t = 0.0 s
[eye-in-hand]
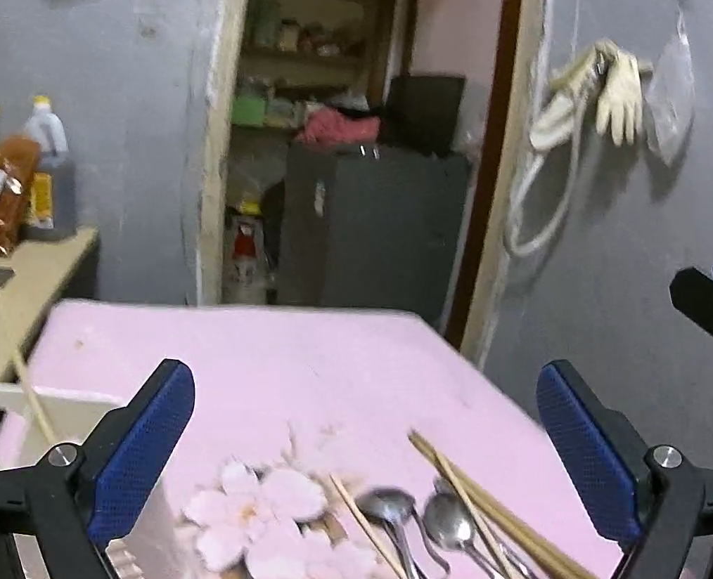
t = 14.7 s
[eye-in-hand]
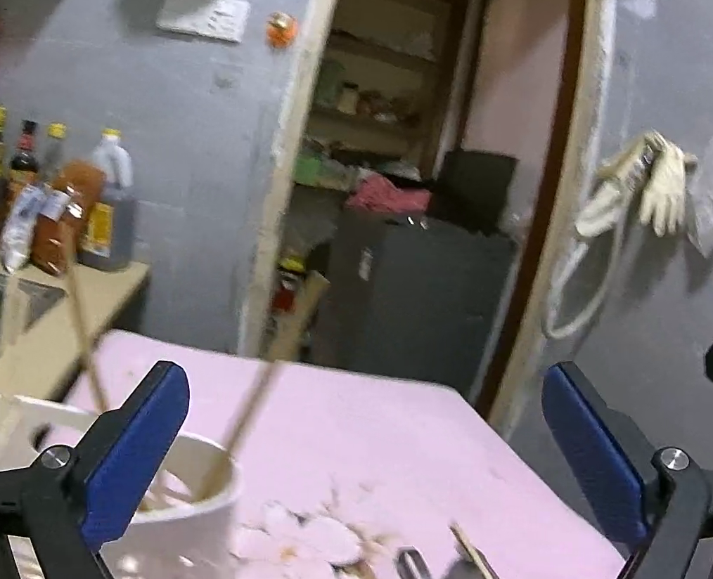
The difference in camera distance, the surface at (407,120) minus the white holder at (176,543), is 192.0 centimeters.
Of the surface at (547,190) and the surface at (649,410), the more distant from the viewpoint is the surface at (547,190).
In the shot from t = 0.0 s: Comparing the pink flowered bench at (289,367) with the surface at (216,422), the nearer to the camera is the surface at (216,422).
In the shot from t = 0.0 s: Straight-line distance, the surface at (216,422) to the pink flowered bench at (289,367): 10.8 centimeters.
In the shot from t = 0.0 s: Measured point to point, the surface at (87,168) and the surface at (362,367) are 62.8 centimeters apart.
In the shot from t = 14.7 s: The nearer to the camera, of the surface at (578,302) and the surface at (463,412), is the surface at (463,412).
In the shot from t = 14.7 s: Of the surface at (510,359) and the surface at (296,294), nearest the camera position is the surface at (510,359).
